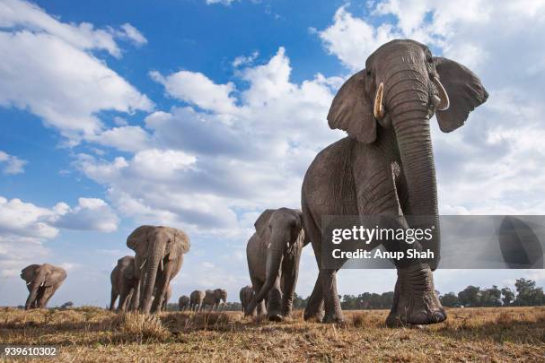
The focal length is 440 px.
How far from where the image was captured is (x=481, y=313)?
1421cm

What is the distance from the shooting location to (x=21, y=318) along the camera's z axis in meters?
9.53

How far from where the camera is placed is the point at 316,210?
29.7ft

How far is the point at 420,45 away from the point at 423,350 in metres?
5.15

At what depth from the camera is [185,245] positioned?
18.0 metres

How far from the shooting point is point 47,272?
31178 mm

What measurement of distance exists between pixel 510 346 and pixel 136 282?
926 inches

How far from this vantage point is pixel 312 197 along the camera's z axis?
914 cm

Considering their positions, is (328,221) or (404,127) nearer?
(404,127)

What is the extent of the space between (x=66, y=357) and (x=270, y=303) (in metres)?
6.57

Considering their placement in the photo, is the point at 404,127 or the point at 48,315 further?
the point at 48,315

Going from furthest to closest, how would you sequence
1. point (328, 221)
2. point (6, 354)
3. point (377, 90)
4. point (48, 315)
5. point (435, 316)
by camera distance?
point (48, 315) → point (328, 221) → point (377, 90) → point (435, 316) → point (6, 354)

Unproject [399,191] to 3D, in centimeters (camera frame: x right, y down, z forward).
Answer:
(216, 17, 742)

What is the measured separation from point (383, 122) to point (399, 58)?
3.29 ft

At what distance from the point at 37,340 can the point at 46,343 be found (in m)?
0.40

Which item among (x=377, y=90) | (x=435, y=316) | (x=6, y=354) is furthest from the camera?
(x=377, y=90)

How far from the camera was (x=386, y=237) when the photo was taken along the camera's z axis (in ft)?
21.5

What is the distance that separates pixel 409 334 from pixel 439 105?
12.7 feet

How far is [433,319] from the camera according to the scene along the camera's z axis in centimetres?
558

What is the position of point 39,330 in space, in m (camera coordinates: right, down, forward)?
(-3.63, 2.33, 6.83)

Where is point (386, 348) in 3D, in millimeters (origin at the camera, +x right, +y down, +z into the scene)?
(1108, 1622, 4257)

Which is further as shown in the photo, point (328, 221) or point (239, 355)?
point (328, 221)

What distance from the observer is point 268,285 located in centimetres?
975
